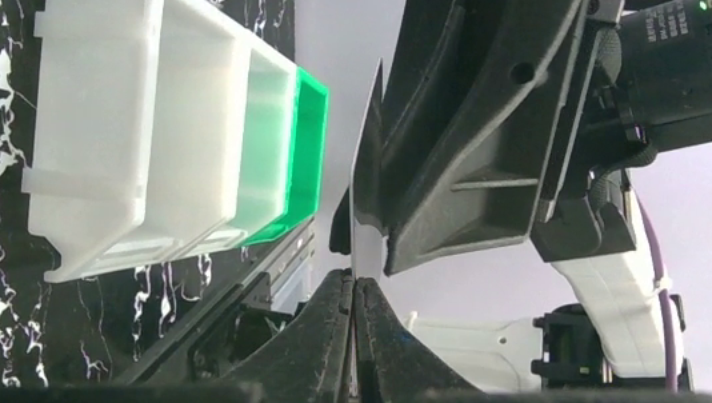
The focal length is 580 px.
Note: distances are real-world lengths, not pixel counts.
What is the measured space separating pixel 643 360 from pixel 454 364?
171mm

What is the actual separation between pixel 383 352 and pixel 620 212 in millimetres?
277

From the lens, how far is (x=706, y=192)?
2.354 ft

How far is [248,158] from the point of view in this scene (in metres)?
0.54

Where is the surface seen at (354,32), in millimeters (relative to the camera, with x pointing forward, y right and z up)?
(810, -2, 235)

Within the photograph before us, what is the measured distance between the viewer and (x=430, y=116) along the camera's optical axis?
199mm

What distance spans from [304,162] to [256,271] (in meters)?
0.16

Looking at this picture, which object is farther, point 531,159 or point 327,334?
point 531,159

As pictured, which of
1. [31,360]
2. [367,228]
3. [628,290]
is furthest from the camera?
[628,290]

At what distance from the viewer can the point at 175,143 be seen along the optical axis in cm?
42.9

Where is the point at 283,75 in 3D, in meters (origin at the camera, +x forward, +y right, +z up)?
(0.525, -0.066, 0.114)

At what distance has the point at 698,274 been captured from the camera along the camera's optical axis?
0.74 meters

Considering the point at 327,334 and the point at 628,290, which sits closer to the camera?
the point at 327,334

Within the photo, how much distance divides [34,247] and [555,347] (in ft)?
1.39

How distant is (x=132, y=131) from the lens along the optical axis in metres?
0.32

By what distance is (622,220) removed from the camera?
0.33m

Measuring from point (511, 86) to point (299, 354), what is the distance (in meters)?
0.14

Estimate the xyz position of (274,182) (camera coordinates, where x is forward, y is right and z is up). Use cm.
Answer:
(54.8, -7.7, 1.8)

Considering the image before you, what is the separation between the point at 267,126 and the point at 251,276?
22.7 centimetres

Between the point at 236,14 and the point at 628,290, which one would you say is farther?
the point at 236,14

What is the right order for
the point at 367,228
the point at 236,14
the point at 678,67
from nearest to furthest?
the point at 367,228 < the point at 678,67 < the point at 236,14

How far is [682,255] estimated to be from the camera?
0.74m

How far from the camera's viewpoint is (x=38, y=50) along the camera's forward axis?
0.34m
